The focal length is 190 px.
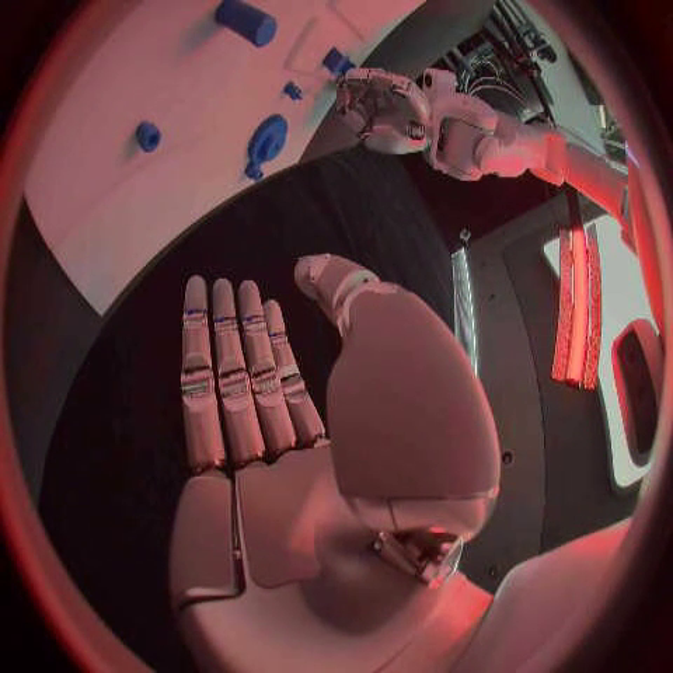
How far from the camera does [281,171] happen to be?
0.306 metres

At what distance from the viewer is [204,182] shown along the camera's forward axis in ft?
0.500

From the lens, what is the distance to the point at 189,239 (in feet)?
0.618

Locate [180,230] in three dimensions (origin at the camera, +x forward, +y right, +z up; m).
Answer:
(0.168, -0.180, 0.098)

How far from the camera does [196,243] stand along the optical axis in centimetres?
19.7

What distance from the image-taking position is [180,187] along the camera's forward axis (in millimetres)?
124

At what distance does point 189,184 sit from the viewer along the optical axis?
134 mm

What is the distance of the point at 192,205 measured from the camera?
0.161 metres

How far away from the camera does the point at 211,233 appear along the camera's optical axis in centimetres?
21.1

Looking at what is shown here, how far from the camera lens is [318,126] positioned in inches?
10.64
